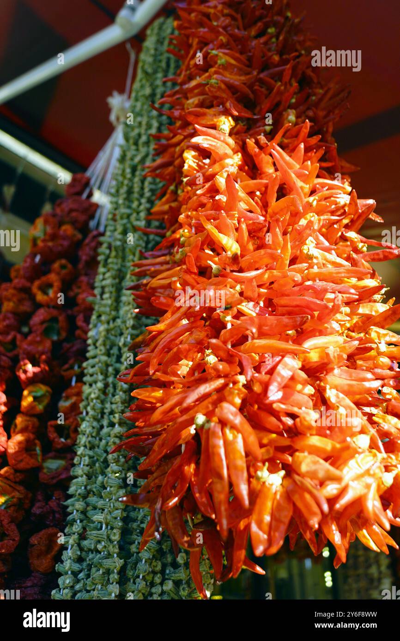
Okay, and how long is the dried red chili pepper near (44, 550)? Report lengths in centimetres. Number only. 5.6
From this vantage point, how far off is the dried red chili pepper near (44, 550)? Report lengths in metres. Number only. 0.834
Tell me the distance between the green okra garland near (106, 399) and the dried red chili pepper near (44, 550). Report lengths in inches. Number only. 7.9
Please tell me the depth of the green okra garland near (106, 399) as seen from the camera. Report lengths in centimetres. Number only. 87.2
